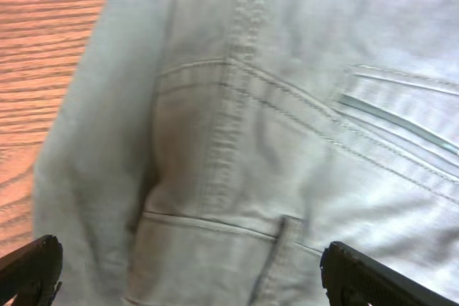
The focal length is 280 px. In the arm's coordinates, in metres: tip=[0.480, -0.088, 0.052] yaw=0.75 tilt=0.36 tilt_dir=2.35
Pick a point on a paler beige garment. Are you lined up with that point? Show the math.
Paler beige garment: at (256, 140)
Where the gripper would land: (193, 206)
Offset right in the picture ≈ 0.033 m
Offset up in the picture ≈ 0.037 m
Picture right, in the arm's axes = (cos(yaw), sin(yaw)) = (cos(0.75), sin(0.75)) = (0.732, 0.682)
Picture up, in the arm's axes = (-sin(yaw), cos(yaw)) = (-0.682, 0.732)
Move = offset right × picture right + offset up × picture up = 0.033 × (0.732, 0.682) + 0.037 × (-0.682, 0.732) = (-0.001, 0.050) m
Goal = tip + move = (0.480, -0.088) + (-0.001, 0.050) = (0.479, -0.038) m
Length of the move = √((-0.001)² + 0.050²) = 0.050 m
Lined up (within 0.02 m)? 0.050 ≥ 0.02, so no
